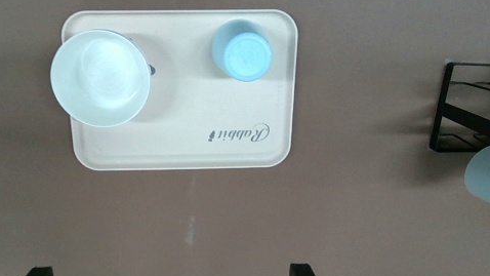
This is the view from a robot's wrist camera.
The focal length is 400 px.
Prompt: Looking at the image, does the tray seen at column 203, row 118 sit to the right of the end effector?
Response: Yes.

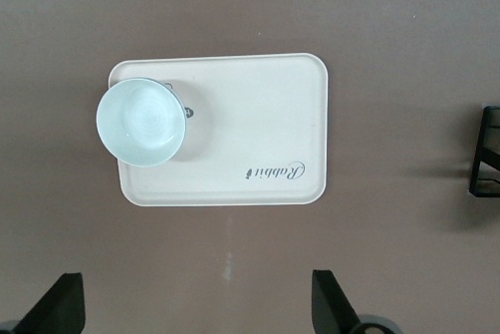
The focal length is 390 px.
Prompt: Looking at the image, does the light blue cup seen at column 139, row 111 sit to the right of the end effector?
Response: No.

